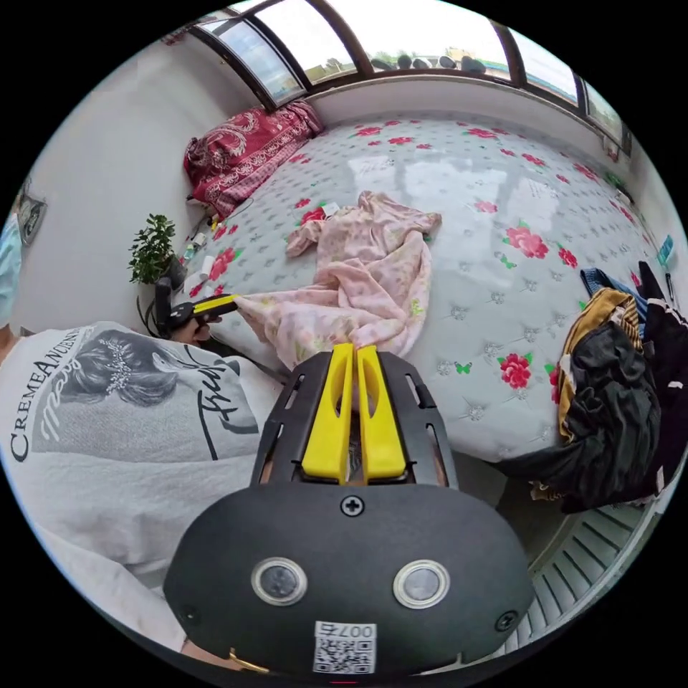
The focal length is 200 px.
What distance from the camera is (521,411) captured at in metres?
0.309

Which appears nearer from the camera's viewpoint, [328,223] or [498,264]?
[498,264]

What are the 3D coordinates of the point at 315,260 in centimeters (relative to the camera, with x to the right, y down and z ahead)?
(-9.7, -29.6, 61.5)

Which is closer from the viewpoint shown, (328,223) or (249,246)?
(328,223)

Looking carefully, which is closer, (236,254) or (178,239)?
(236,254)

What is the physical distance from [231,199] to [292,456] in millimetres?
1583

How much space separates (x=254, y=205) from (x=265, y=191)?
13.6 cm

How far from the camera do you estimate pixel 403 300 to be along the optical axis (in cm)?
44.2

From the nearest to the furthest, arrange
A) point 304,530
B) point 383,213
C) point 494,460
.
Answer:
point 304,530
point 494,460
point 383,213

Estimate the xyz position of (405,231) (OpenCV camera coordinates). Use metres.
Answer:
(0.164, -0.325, 0.476)

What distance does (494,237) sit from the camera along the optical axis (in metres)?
0.432

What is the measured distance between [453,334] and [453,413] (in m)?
0.170

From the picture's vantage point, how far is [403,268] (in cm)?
44.4

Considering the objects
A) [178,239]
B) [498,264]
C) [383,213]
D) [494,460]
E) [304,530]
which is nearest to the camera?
[304,530]

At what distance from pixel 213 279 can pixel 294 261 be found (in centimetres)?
51.5

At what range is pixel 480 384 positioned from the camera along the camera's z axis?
35.8 cm

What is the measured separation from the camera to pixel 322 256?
22.29 inches

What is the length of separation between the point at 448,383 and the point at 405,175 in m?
0.825

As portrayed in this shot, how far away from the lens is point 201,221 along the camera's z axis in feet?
3.927

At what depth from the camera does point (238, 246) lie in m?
0.841

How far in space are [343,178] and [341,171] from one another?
0.092 m

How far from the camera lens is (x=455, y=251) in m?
0.461

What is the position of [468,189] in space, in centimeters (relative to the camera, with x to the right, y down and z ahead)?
(44.3, -58.2, 50.3)
